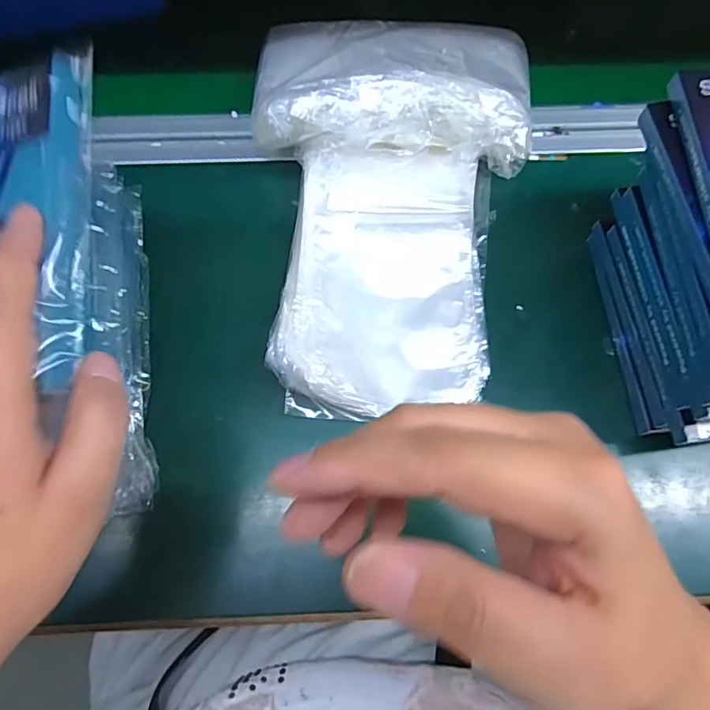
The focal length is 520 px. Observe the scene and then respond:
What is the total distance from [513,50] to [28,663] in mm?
630

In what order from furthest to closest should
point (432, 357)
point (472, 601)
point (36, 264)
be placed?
point (432, 357) > point (36, 264) > point (472, 601)

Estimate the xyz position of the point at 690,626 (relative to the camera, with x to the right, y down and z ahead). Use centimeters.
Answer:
(10.1, 8.2, 15.2)

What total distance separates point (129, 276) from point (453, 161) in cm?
22.0

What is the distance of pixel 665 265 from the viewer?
0.876ft

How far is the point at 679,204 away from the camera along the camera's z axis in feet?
0.81

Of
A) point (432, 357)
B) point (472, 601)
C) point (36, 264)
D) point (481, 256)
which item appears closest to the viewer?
point (472, 601)

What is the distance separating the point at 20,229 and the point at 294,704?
25.6 centimetres

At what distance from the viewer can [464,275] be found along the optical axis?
12.62 inches

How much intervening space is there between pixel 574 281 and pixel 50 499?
1.033ft

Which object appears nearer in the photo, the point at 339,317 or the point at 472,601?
the point at 472,601

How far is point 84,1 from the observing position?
377 millimetres

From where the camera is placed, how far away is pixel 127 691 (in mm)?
357

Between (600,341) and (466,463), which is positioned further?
(600,341)

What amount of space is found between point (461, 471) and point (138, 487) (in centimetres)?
22.3

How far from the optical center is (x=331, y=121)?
0.33 m

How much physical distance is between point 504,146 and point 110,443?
11.07 inches

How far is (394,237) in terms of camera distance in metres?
0.33

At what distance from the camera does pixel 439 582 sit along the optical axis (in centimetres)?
11.8

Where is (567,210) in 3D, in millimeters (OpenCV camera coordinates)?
(149, -100, 358)

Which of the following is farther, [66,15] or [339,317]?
[66,15]

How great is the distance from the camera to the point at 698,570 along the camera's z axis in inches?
11.05

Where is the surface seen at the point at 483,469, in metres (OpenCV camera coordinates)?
(0.031, 0.028, 0.125)
